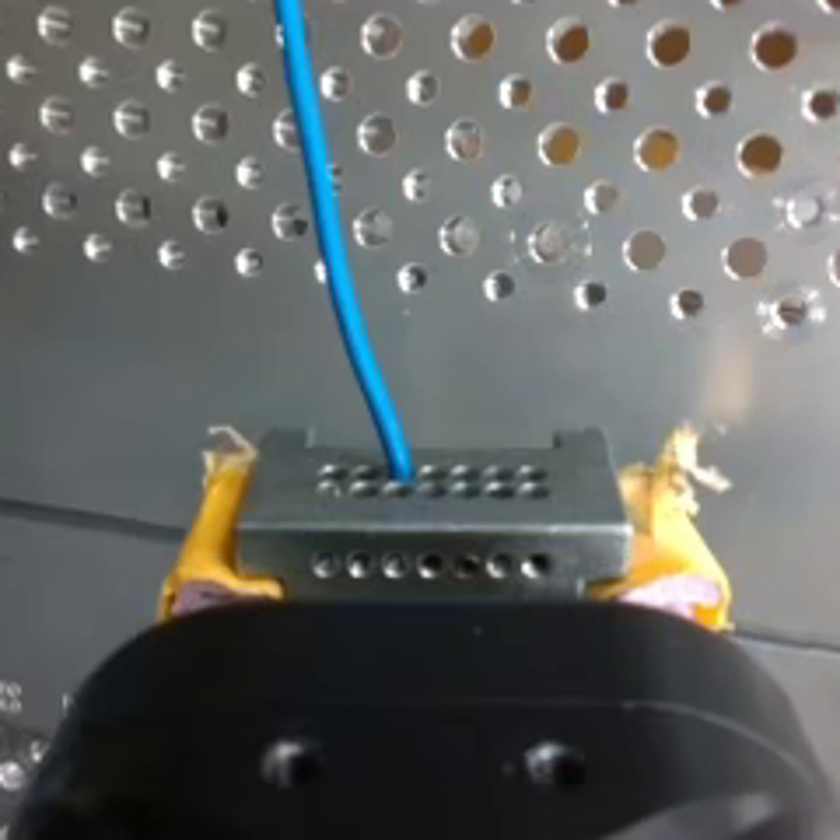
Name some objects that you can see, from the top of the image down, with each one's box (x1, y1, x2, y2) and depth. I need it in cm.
1. black screw: [259, 738, 326, 791], 7.5 cm
2. black screw: [525, 742, 588, 791], 7.5 cm

